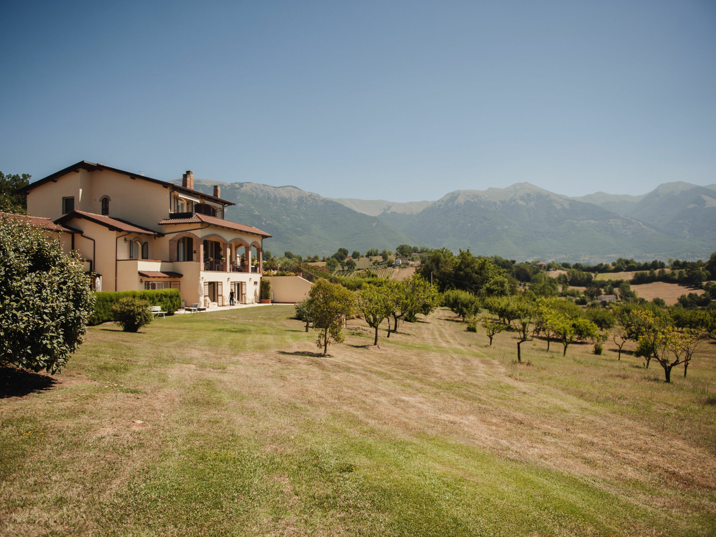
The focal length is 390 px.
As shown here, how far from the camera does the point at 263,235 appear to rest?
150 ft

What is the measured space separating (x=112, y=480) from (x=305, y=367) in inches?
403

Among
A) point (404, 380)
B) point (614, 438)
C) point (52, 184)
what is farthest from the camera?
point (52, 184)

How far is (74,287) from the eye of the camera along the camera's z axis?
364 inches

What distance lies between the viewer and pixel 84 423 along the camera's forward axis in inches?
292

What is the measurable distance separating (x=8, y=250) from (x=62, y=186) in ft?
115

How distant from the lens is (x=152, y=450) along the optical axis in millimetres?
6964

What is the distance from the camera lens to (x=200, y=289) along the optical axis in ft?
114

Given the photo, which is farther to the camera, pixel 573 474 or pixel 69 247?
pixel 69 247

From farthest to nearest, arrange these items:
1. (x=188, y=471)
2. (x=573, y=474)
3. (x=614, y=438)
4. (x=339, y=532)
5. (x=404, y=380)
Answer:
(x=404, y=380) > (x=614, y=438) > (x=573, y=474) > (x=188, y=471) > (x=339, y=532)

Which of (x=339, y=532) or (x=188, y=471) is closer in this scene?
(x=339, y=532)

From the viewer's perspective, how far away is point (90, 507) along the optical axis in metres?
5.31

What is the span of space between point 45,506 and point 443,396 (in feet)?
39.8

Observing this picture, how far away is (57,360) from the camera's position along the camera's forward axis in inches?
341

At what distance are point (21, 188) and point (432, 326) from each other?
4397 centimetres

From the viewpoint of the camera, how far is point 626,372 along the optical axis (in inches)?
1022

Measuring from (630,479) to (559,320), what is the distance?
90.3 feet

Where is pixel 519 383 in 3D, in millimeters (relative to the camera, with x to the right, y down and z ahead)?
(7830, 5605, 18979)

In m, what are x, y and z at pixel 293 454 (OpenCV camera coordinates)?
(-1.27, 3.67, 7.61)

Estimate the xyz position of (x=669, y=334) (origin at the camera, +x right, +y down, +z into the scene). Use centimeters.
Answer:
(1919, 406, 2418)

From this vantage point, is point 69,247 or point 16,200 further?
point 16,200

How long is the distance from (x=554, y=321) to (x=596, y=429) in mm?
21272

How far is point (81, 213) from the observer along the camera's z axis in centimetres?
3077
